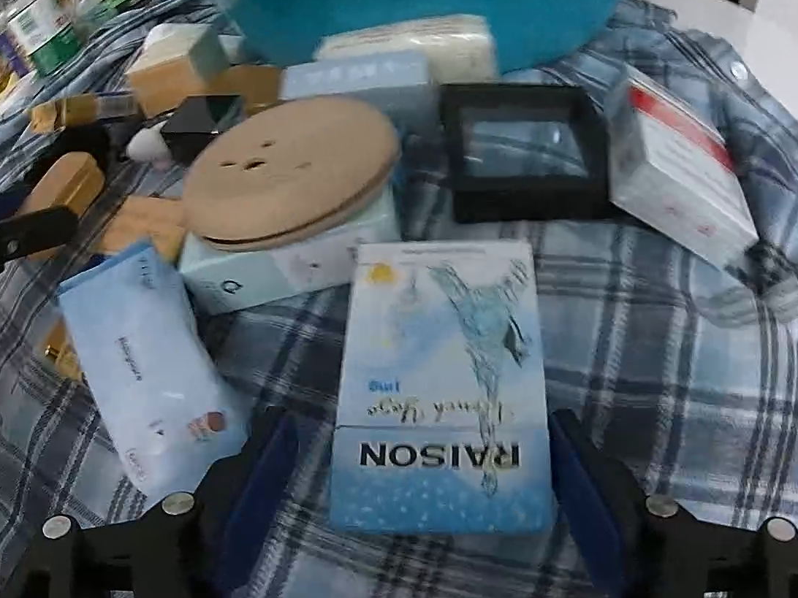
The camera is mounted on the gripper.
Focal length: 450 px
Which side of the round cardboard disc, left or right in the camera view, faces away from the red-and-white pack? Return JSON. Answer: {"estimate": "left"}
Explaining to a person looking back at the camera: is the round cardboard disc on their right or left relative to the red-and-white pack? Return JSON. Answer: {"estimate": "right"}
